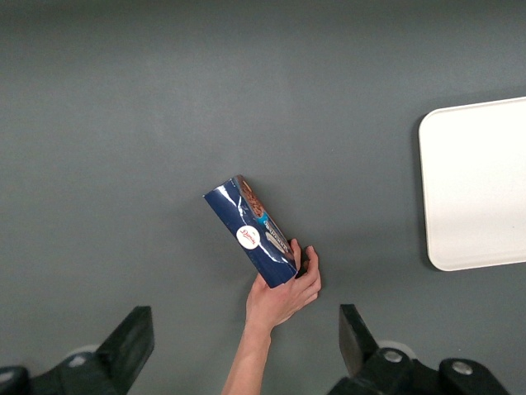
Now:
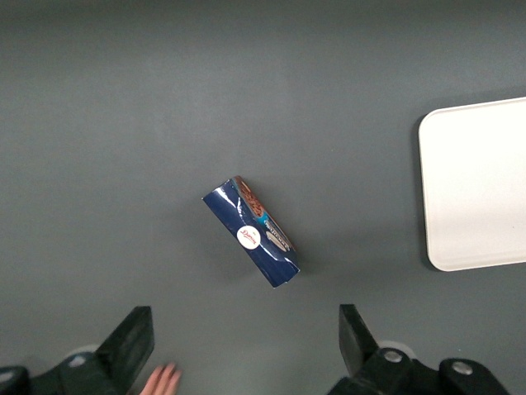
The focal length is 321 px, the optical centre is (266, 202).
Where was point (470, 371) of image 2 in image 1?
on the gripper
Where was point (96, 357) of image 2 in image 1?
on the gripper
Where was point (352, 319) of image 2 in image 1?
on the gripper
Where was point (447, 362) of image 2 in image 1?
on the gripper
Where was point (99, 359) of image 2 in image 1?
on the gripper
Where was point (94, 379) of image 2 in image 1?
on the gripper
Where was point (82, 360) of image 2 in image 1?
on the gripper
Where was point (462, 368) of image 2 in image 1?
on the gripper
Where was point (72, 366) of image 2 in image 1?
on the gripper
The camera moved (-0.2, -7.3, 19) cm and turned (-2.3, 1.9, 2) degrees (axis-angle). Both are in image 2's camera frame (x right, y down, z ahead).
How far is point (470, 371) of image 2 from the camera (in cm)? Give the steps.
In image 1: it moves with the camera, so can't triangulate
Depth ≈ 9.1 cm
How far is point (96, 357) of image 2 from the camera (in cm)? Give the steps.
In image 1: it moves with the camera, so can't triangulate
Depth ≈ 10.8 cm
